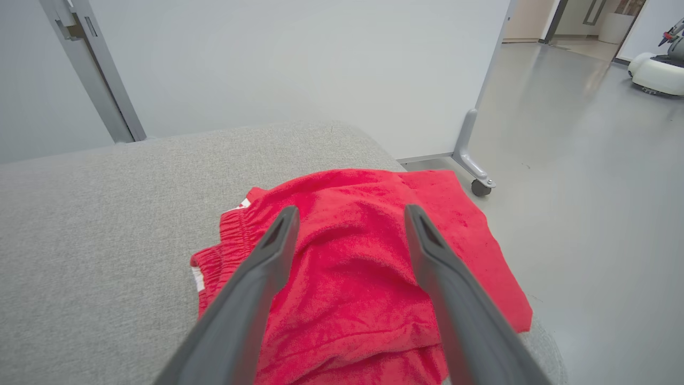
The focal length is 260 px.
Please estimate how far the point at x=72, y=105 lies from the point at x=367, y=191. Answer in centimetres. That's roughly 72.7 cm.
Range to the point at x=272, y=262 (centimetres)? Roughly 8.5 cm from the viewpoint.
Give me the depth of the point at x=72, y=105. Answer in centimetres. The depth is 54.7 cm.
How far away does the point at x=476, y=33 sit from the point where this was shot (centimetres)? The point at x=476, y=33 sits about 71.4 cm away.
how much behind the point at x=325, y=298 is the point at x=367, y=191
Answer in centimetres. 4.0 cm, approximately.
